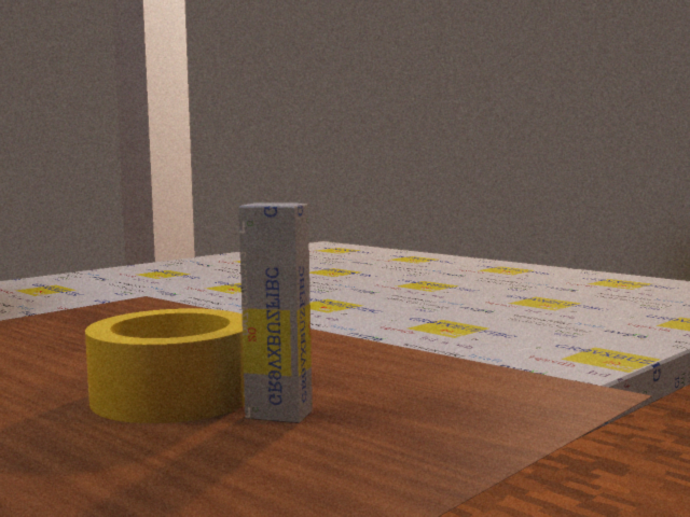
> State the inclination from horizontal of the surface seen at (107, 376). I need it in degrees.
~90°
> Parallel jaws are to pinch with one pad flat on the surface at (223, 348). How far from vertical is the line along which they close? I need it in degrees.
~90°
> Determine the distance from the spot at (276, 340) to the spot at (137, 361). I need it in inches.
~3 inches
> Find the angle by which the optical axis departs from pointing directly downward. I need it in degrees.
~82°
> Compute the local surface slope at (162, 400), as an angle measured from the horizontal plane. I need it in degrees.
~90°
